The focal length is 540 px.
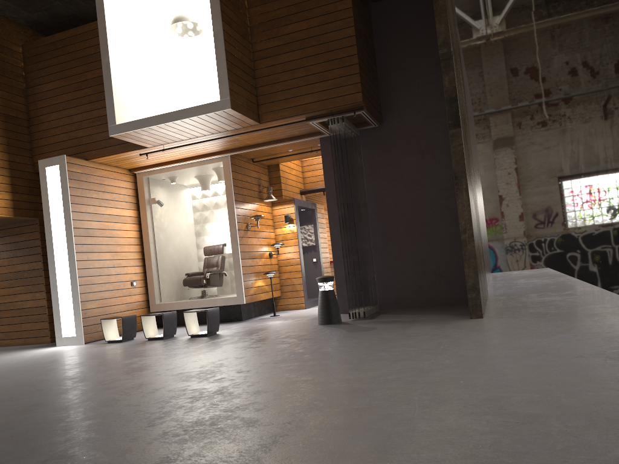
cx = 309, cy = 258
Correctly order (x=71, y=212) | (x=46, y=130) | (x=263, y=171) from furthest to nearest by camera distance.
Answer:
(x=263, y=171) > (x=46, y=130) > (x=71, y=212)

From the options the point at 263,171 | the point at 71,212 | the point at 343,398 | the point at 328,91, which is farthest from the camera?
the point at 263,171

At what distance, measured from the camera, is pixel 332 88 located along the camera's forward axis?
766 centimetres

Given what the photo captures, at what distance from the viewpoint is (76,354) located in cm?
725

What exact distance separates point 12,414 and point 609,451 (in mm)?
3786

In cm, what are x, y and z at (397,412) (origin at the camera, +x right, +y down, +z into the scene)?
(47, 83, 287)

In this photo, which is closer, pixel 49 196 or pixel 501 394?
pixel 501 394

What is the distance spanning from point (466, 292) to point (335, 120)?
3.36 m

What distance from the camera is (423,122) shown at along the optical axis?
862 cm

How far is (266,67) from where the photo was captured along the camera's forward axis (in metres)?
7.98

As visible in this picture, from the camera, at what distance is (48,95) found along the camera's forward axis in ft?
30.7

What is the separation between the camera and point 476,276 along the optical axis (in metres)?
6.48

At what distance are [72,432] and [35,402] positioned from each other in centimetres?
131

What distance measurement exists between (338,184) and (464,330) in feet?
10.4

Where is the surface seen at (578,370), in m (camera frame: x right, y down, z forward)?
(1.69, 0.70, 3.36)

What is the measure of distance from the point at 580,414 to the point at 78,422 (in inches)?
115

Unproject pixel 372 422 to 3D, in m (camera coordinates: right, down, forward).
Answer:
(0.32, 0.84, 2.75)

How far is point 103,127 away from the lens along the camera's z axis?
8995 millimetres

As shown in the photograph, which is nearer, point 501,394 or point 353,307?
point 501,394

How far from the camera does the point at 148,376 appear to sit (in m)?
4.91

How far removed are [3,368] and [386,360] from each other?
4.95m

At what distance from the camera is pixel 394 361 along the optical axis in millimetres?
4321
